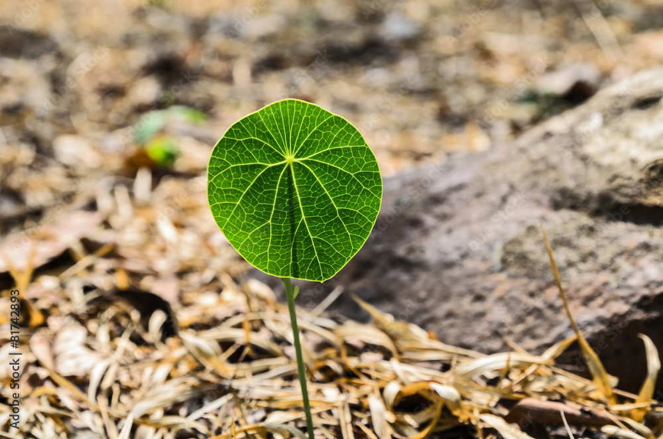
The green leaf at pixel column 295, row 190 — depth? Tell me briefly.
The green leaf at pixel column 295, row 190 appears at a camera distance of 15.7 cm.

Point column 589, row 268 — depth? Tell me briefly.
Point column 589, row 268 appears at a camera distance of 20.9 cm.

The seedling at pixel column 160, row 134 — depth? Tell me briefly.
The seedling at pixel column 160, row 134 appears at a camera distance of 35.0 cm.

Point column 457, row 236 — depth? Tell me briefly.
Point column 457, row 236 appears at a camera distance of 23.3 cm.

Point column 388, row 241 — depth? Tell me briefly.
Point column 388, row 241 appears at a camera distance of 24.2 cm.

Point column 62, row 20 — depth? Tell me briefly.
Point column 62, row 20 appears at a camera distance of 44.7 cm.

